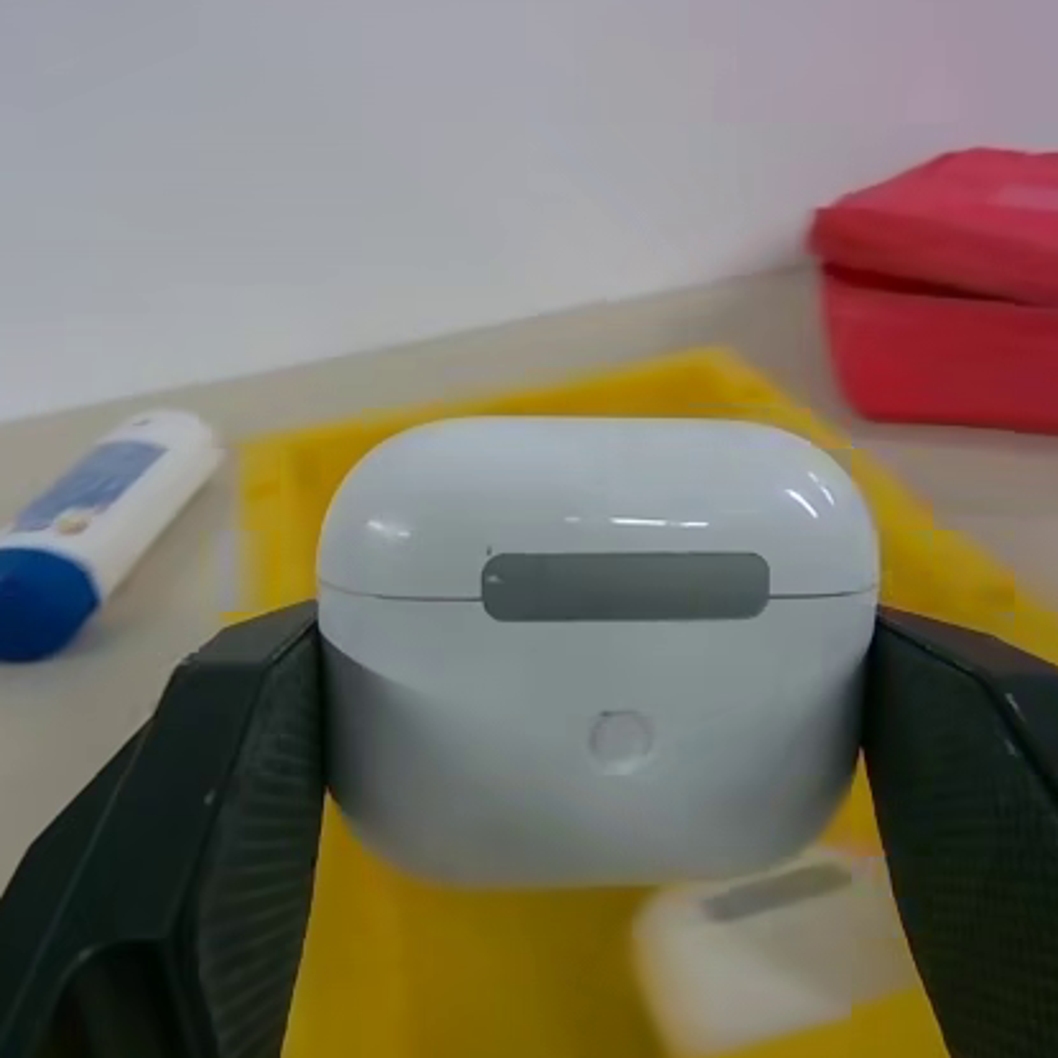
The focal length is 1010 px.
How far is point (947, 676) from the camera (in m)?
0.081
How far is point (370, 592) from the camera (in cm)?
8.8
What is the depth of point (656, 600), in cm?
8.6
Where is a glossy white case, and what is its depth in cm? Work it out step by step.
Pixel: (597, 651)
Edge pixels: (325, 652), (865, 652)
Span in the image = 865 - 325 = 540 px
True span ≈ 4.9 cm
Distance = focal length × true span / span in the image = 1010 × 4.9 / 540 = 9.2 cm
